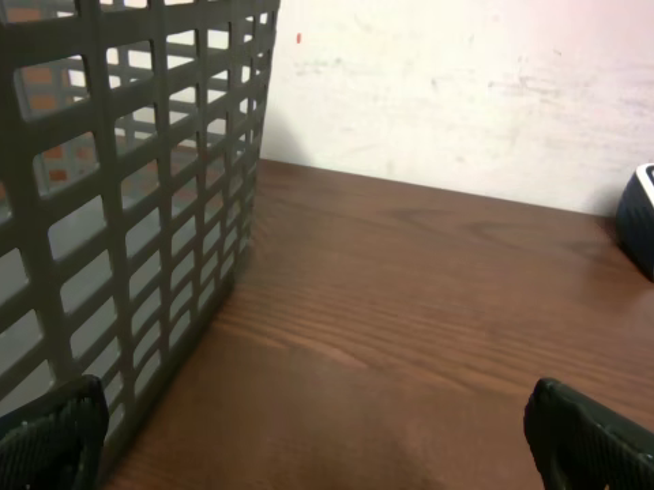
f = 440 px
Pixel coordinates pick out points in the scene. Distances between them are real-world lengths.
Please give distance of point 440,139 from point 170,425. Tell me briefly. Answer: Around 45.7 centimetres, point to point.
how much farther is point 428,191 compared to point 521,346
Tell me briefly. Answer: Point 428,191 is farther by 23.1 centimetres.
Estimate the depth separation of point 170,425 relative to point 190,110. Tell me briefly. Answer: Point 170,425 is 5.8 centimetres farther back.
In three-dimensional space, how far apart are point 428,191 and point 8,95? Tell me briefly. Answer: That's roughly 52.6 centimetres.
Which one is more in the foreground, point 38,366 or point 8,95? Tell me briefly. Answer: That's point 8,95.
Straight-line distance, point 190,110 to point 521,346? Tell me briefly. Answer: I get 30.0 centimetres.
Could you estimate how far point 440,139 is from the camera? Tell me briefly. Answer: It's about 56.7 centimetres away.
